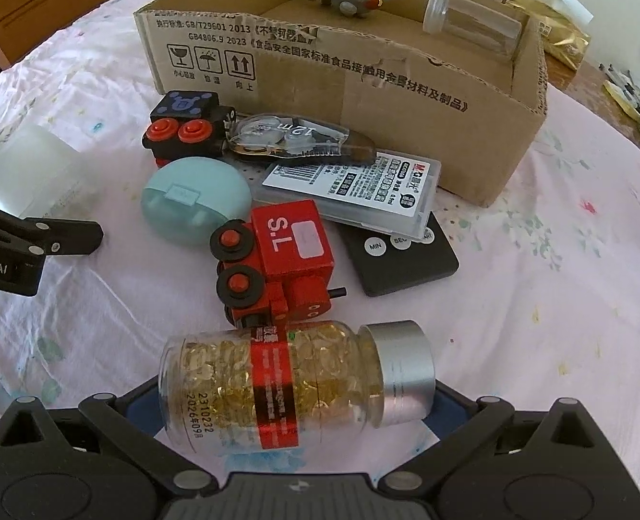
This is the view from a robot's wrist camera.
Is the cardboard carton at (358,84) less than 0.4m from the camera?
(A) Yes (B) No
A
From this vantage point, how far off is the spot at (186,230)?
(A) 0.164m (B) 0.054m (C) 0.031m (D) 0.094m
A
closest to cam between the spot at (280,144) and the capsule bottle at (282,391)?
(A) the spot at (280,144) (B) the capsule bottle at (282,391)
B
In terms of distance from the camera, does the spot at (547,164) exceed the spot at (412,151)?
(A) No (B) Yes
B
